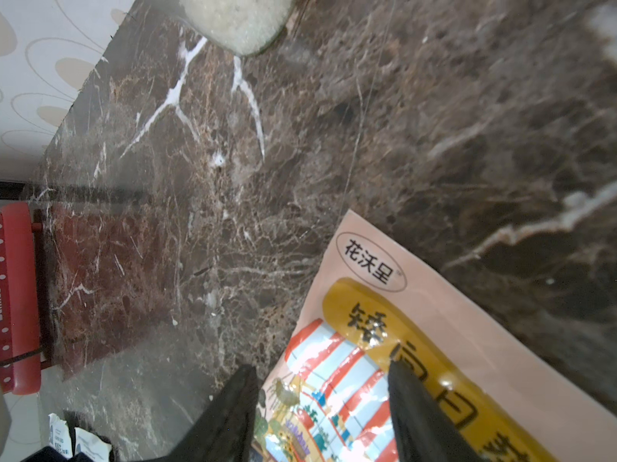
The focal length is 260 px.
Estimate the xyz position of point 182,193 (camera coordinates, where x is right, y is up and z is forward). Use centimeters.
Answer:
(-8.5, 2.4, 18.2)

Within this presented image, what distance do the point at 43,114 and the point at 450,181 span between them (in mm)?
549

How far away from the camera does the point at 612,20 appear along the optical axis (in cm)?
6.0

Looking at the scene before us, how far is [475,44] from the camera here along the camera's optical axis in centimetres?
7.7

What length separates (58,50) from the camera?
0.30 meters

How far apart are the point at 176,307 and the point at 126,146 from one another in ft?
0.47

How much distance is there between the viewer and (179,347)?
192 mm

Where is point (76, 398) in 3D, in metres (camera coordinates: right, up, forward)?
(-0.299, -0.203, 0.353)

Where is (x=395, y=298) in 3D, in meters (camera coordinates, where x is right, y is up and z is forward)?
(0.032, -0.023, 0.092)

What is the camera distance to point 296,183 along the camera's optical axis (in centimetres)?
12.2

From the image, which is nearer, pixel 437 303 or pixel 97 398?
pixel 437 303

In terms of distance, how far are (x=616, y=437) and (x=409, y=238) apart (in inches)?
2.74

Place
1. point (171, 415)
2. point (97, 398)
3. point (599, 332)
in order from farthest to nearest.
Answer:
point (97, 398), point (171, 415), point (599, 332)

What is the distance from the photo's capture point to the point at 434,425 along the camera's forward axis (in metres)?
0.06

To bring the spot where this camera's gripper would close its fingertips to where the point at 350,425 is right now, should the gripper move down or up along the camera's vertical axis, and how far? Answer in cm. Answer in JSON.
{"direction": "down", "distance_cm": 2.4}

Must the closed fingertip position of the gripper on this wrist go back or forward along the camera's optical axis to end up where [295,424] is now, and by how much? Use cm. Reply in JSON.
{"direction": "forward", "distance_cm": 2.7}

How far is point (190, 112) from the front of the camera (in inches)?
6.81

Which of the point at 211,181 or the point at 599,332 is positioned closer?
the point at 599,332

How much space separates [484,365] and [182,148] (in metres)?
0.20

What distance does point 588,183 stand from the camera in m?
0.06

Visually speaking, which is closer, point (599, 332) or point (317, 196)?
point (599, 332)

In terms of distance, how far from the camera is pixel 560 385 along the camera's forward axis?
68mm

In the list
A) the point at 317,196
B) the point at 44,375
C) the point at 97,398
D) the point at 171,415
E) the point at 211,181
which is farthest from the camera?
the point at 44,375

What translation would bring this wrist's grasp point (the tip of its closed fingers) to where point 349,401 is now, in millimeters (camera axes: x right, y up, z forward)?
(11, -15, 10)

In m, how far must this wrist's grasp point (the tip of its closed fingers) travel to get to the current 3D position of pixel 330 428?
0.03

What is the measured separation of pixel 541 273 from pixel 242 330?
0.14 meters

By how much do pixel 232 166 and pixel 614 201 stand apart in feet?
0.49
